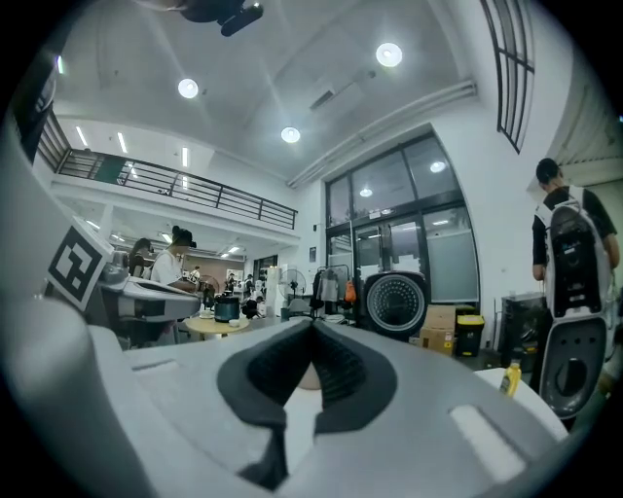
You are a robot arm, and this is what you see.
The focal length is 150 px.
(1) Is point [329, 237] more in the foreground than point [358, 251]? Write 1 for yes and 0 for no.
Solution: 0
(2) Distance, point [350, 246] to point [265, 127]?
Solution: The distance is about 4.00 m.
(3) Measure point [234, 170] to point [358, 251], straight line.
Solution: The distance is about 4.37 m.
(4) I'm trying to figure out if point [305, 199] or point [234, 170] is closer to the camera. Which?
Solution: That's point [234, 170].
